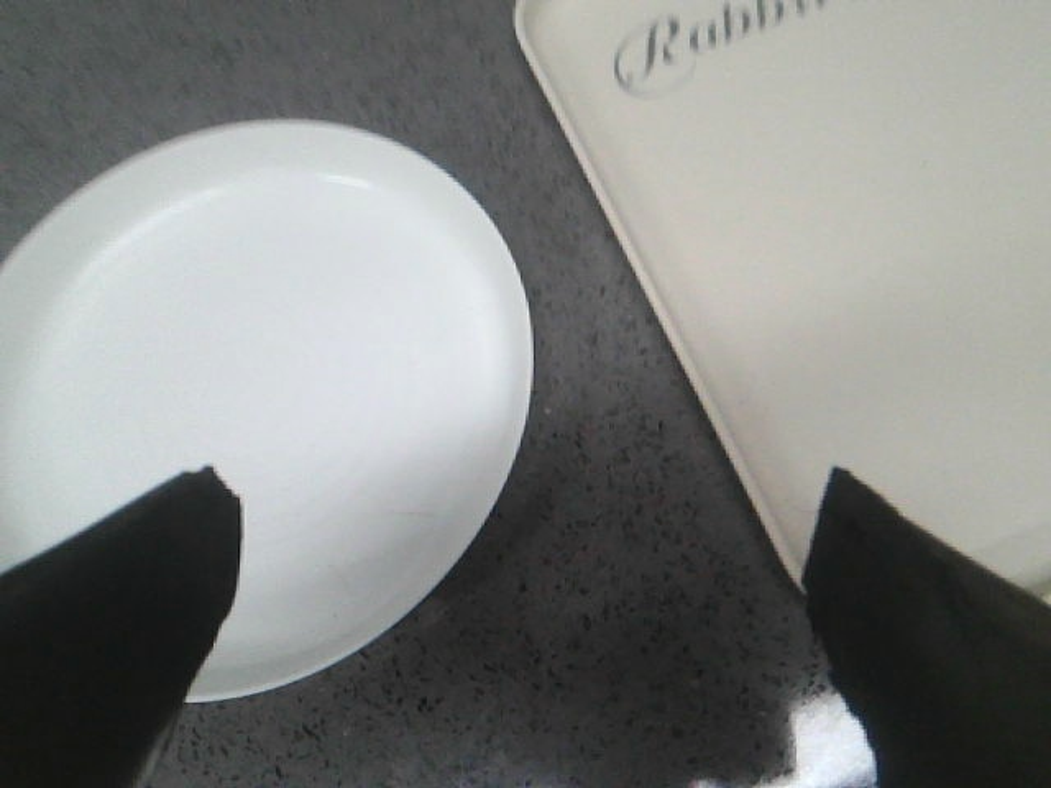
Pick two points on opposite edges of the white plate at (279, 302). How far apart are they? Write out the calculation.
Physical span ≈ 18.4 cm
Edge pixels: (266, 122), (266, 688)
Span in pixels = 688 - 122 = 566 px
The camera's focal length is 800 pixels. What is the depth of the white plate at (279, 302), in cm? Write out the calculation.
Depth = focal length × physical span / span in pixels = 800 × 18.4 / 566 = 26.0 cm
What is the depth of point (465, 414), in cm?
25.1
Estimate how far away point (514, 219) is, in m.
0.278
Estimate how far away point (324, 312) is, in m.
0.272
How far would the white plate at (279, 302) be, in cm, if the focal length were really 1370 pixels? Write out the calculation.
Depth = focal length × physical span / span in pixels = 1370 × 18.4 / 566 = 44.5 cm
